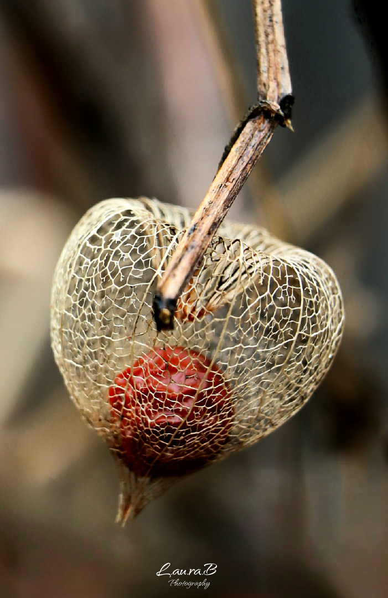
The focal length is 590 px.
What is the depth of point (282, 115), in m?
0.080
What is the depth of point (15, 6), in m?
0.113
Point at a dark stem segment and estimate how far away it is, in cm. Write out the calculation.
Position in the image: (211, 213)
Edges: (157, 328), (268, 107)
Span in pixels = √((268 - 157)² + (328 - 107)²) = 247 px
Real span ≈ 3.0 cm
Distance = focal length × real span / span in pixels = 590 × 3.0 / 247 = 7.2 cm
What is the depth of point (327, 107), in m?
0.113
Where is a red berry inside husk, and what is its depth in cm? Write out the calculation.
Position in the image: (171, 412)
Edges: (156, 476), (185, 349)
Span in pixels = √((185 - 156)² + (476 - 349)²) = 130 px
Real span ≈ 1.8 cm
Distance = focal length × real span / span in pixels = 590 × 1.8 / 130 = 8.2 cm
